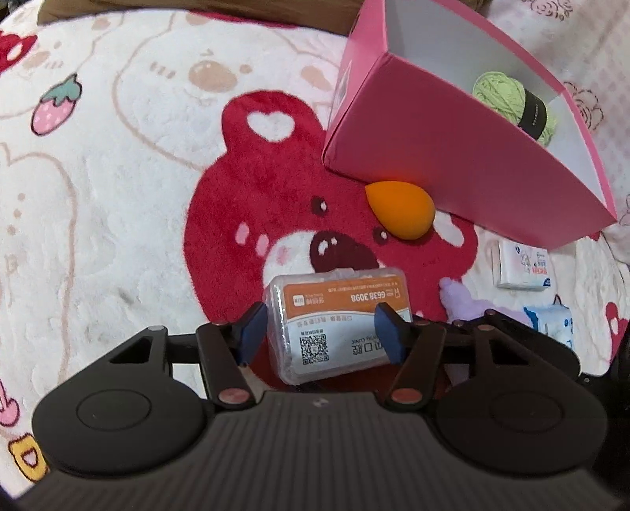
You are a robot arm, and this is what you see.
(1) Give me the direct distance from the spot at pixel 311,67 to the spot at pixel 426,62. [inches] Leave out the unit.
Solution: 5.7
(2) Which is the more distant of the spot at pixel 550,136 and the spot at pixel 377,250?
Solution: spot at pixel 550,136
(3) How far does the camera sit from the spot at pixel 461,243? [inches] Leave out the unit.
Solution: 8.9
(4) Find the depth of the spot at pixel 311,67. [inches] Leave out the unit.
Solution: 9.6
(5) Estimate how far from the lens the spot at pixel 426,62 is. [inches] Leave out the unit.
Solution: 11.0
